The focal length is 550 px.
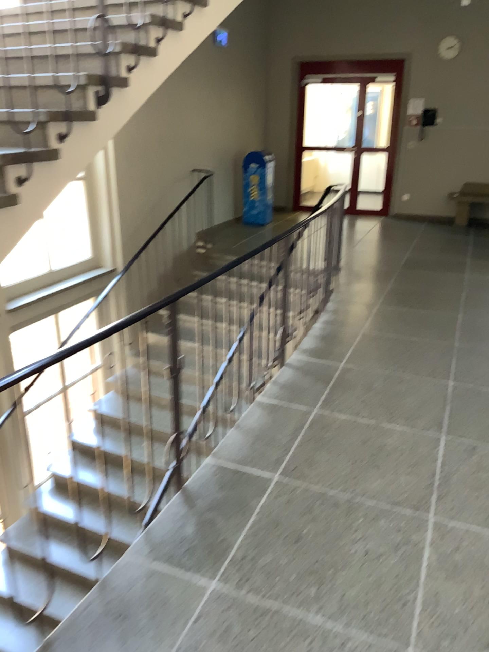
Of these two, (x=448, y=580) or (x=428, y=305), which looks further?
(x=428, y=305)

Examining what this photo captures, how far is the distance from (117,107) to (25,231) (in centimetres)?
92

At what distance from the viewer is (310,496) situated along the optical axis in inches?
96.0

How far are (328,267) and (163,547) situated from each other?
3300 mm

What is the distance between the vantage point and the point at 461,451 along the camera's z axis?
2.71 metres

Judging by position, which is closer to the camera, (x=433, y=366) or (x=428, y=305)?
(x=433, y=366)

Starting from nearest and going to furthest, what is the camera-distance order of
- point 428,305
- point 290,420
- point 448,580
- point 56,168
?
1. point 448,580
2. point 56,168
3. point 290,420
4. point 428,305

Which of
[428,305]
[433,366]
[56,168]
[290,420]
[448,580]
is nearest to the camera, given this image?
[448,580]

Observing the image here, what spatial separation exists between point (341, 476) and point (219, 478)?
578 mm

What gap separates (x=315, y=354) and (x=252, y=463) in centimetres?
148

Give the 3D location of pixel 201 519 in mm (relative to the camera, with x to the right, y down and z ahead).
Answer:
(-179, 849, 2307)

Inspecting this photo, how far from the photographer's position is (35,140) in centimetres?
249

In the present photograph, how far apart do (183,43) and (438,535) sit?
117 inches

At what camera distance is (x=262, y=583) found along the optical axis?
6.49 ft

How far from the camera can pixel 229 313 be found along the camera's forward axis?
111 inches

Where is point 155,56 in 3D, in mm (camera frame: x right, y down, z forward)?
(-515, -1535, 3186)

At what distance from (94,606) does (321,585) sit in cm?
80

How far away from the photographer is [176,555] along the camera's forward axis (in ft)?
6.93

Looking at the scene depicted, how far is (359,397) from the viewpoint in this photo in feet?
10.9

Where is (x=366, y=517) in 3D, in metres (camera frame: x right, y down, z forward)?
(0.52, 0.84, 2.31)

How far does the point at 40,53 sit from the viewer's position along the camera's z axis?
2.65 metres

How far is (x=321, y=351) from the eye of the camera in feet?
13.3

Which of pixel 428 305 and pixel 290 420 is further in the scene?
pixel 428 305
